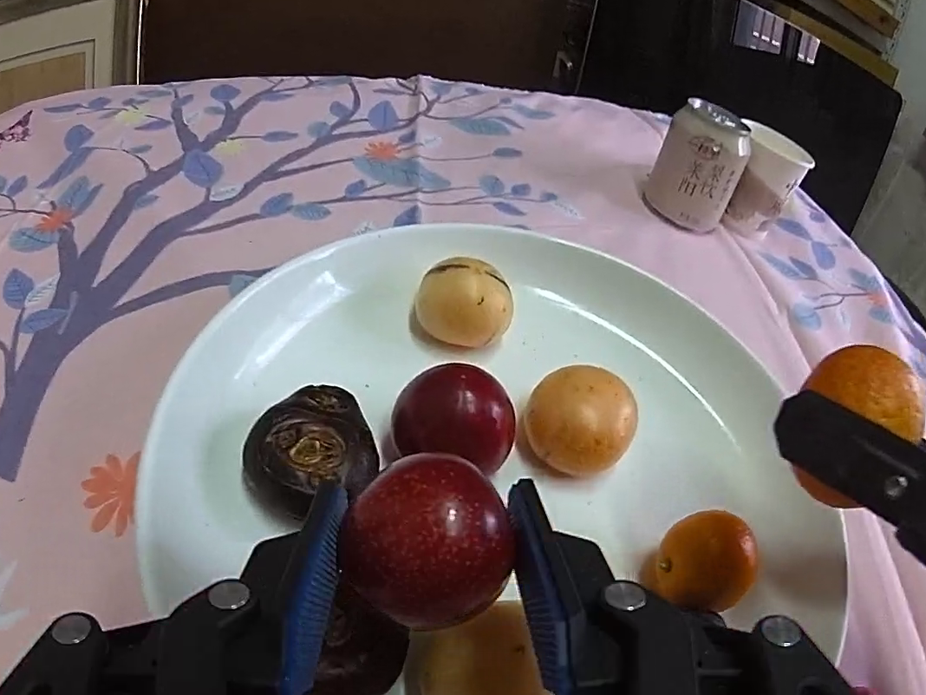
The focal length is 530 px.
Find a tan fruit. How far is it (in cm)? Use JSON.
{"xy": [464, 301], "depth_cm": 21.0}
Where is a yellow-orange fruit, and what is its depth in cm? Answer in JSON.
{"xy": [581, 420], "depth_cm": 17.9}
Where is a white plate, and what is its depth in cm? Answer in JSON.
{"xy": [277, 349], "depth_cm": 19.5}
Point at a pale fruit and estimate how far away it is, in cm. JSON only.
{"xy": [485, 670], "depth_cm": 11.1}
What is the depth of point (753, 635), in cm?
6.5
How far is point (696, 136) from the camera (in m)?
0.31
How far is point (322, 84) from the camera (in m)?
0.43
